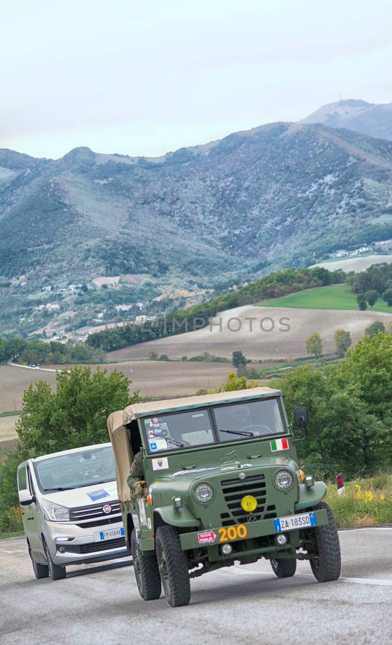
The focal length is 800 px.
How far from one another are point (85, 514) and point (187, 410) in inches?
212

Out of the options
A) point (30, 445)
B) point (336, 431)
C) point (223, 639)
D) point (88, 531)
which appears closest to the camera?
point (223, 639)

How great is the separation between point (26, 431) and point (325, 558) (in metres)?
43.2

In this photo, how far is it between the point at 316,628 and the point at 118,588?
5.58 metres

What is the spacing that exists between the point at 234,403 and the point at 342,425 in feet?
170

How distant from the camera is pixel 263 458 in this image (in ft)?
28.8

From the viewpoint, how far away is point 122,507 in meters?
10.6

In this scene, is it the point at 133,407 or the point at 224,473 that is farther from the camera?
the point at 133,407

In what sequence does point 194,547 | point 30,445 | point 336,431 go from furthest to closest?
1. point 336,431
2. point 30,445
3. point 194,547

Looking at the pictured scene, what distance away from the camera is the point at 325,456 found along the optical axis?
2381 inches

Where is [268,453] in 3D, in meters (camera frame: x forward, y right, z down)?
(8.92, 0.82, 1.47)

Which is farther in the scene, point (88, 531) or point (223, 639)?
point (88, 531)

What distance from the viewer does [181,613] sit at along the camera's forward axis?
7316 millimetres

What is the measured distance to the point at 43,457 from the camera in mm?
15016

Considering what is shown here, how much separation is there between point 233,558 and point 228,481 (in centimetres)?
76

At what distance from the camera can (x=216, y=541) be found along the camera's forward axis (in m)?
7.67

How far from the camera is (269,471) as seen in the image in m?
7.99

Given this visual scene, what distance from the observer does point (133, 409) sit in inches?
365

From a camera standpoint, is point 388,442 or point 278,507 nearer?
point 278,507

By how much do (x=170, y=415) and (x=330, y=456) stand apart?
175ft

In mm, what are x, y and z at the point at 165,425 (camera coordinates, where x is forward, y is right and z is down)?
(8938, -339, 1156)

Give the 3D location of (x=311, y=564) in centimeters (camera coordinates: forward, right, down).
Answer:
(831, 120, 252)

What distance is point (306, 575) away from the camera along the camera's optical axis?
9.05 meters
